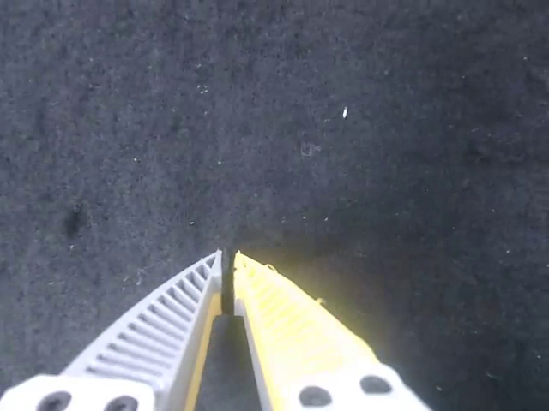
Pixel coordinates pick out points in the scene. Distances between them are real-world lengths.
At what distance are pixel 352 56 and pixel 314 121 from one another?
1.03 inches

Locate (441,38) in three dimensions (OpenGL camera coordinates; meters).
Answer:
(0.062, 0.057, -0.137)

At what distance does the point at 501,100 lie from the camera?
0.446ft

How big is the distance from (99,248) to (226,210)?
4.6cm

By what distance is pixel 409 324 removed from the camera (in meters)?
0.131

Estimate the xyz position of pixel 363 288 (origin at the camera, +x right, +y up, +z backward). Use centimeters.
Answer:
(3.4, -3.0, -13.2)

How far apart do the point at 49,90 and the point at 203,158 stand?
0.060 m

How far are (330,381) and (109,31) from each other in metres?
0.134

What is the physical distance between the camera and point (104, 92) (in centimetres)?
13.8

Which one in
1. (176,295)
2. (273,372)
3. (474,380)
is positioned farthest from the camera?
(474,380)

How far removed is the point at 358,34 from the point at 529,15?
0.202ft

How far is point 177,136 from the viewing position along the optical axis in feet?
0.449

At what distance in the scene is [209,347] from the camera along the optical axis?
0.126 meters

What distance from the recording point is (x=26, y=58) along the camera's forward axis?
14.0cm

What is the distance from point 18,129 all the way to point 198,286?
88 mm

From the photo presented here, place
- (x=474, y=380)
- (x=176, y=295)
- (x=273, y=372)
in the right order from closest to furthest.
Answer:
(x=273, y=372), (x=176, y=295), (x=474, y=380)

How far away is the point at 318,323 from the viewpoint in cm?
9.1

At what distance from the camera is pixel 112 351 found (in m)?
0.085

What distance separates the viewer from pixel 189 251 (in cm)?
13.4

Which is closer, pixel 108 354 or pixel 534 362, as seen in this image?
pixel 108 354

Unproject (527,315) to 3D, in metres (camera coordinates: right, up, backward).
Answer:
(0.088, -0.039, -0.131)

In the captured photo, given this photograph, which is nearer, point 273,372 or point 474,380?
point 273,372

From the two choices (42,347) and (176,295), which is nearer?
(176,295)
